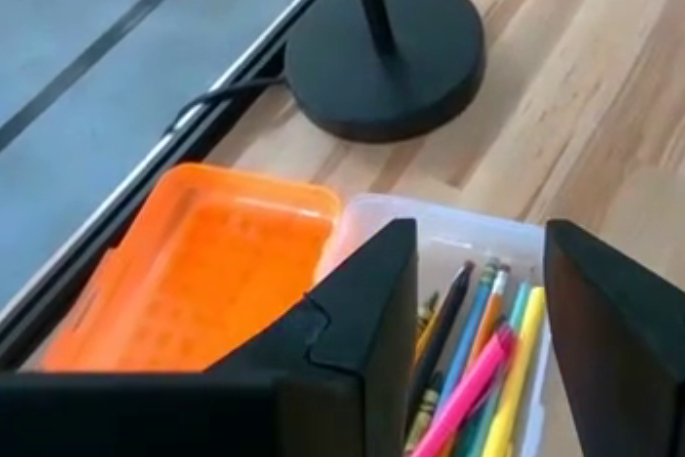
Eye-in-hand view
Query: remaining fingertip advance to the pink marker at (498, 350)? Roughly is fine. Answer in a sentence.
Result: For the fingertips to be even with the pink marker at (498, 350), the arm must advance 19 centimeters.
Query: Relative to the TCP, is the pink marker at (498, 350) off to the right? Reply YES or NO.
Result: YES
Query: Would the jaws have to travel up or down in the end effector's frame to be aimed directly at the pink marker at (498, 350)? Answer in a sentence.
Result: To aim directly at the pink marker at (498, 350), the end effector must shift, in its own frame, down.
